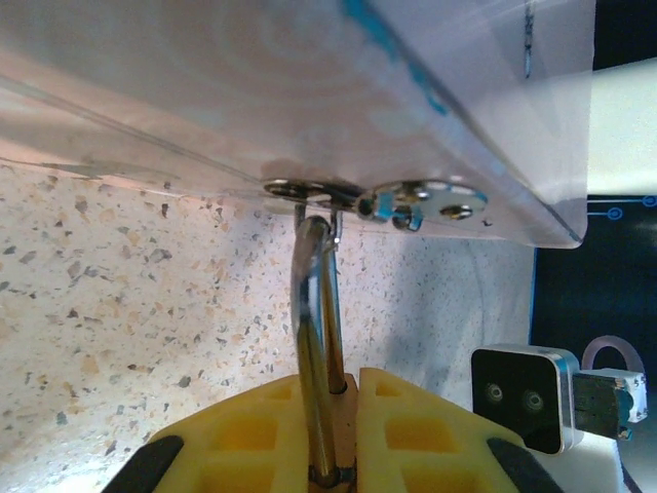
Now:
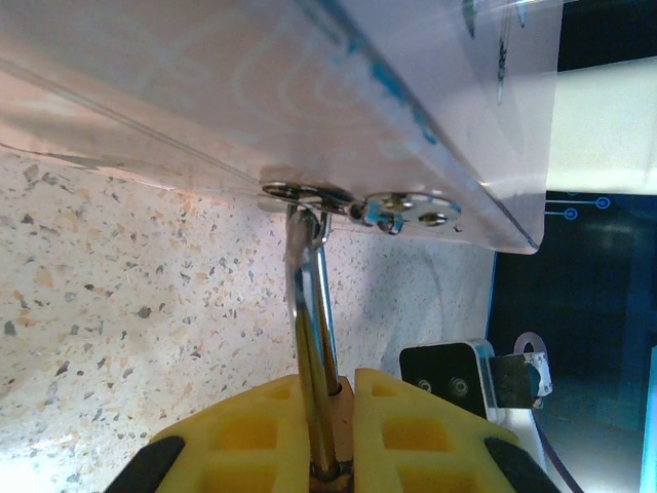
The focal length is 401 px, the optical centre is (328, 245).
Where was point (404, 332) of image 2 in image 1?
[443, 354]
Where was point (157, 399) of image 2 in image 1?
hidden
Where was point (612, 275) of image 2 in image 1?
out of view
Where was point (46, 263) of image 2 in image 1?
[92, 346]
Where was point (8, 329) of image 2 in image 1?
[60, 413]
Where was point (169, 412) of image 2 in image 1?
hidden
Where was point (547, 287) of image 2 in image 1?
[592, 292]
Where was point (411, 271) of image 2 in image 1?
[446, 293]
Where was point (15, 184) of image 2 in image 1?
[61, 276]
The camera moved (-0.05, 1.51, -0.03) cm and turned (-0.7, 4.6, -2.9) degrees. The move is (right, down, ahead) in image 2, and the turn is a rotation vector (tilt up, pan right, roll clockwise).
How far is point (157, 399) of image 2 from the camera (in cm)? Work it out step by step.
Match in image 1: hidden, so can't triangulate
Depth by eye: about 11.5 cm
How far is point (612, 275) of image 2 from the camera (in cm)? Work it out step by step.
Match in image 1: out of view, so can't triangulate
Depth by eye: about 56.3 cm
